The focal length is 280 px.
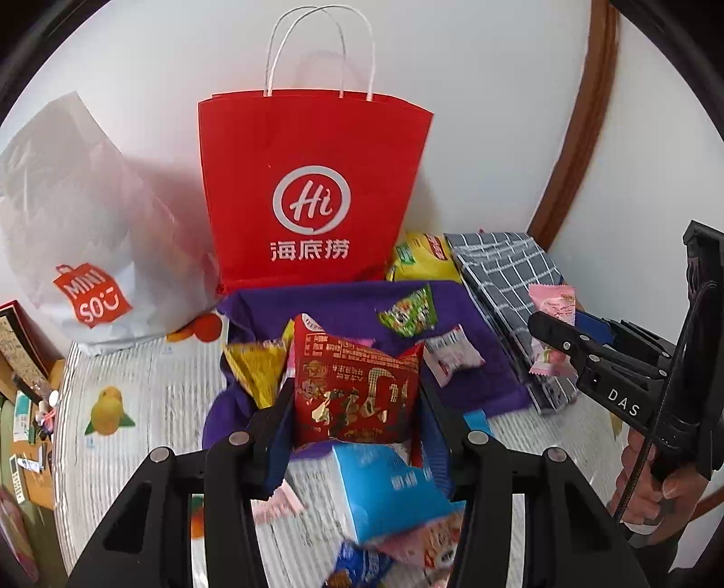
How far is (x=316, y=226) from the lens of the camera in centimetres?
30.4

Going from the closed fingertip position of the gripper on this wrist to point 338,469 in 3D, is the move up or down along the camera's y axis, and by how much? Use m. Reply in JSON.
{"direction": "down", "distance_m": 0.092}

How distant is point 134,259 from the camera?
0.204 metres

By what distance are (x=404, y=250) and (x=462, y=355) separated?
18.6 centimetres

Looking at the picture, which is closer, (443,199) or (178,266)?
(178,266)

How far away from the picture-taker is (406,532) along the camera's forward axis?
0.183 m

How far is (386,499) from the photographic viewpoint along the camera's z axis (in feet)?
0.596

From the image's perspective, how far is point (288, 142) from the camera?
0.220 meters

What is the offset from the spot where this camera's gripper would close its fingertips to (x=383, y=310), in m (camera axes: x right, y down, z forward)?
(0.037, -0.040, 0.258)

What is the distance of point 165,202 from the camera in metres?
0.308

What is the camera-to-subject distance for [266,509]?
0.194 metres

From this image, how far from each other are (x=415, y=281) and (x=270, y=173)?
252 millimetres

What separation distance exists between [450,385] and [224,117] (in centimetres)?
38.0

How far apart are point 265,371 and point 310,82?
1.163 ft

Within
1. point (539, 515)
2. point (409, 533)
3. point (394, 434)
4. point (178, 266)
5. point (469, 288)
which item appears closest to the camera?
point (539, 515)

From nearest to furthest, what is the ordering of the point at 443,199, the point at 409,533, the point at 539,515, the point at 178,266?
1. the point at 539,515
2. the point at 409,533
3. the point at 178,266
4. the point at 443,199

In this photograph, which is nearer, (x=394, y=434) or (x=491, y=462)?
(x=491, y=462)

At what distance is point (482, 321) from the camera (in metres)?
0.364

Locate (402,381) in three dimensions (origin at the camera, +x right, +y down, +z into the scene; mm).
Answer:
(16, 24, 98)

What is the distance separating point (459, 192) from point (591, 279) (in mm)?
388

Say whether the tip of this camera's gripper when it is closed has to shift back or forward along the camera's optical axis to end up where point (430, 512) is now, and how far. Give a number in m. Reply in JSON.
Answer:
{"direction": "forward", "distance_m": 0.047}

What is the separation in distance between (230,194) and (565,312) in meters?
0.317

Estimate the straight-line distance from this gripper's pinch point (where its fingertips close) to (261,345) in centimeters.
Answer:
15.5

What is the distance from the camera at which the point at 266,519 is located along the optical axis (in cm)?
19.2

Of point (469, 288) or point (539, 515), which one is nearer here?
point (539, 515)

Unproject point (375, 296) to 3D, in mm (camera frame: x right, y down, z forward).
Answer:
(26, -25, 389)

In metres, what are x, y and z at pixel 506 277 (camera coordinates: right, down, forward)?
(0.273, -0.068, 0.455)
